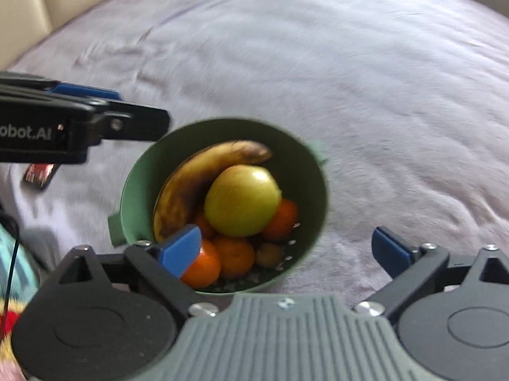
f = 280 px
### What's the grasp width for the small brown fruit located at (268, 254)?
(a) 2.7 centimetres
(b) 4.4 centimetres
(a)

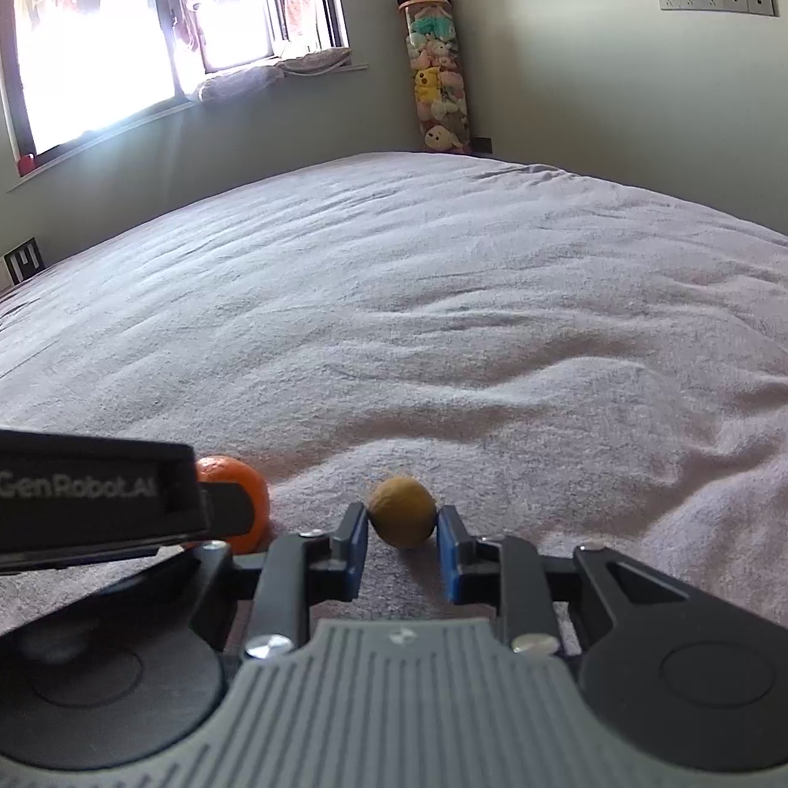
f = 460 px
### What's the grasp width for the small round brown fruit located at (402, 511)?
2.3 centimetres

